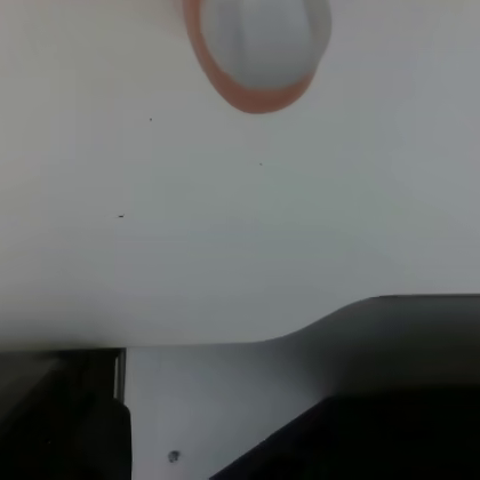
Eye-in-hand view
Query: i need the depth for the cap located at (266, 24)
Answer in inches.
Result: roughly 5.7 inches
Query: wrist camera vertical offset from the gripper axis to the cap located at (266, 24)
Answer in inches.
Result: 2.2 inches up
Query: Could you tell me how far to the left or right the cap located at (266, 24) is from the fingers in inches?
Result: 0.2 inches to the left
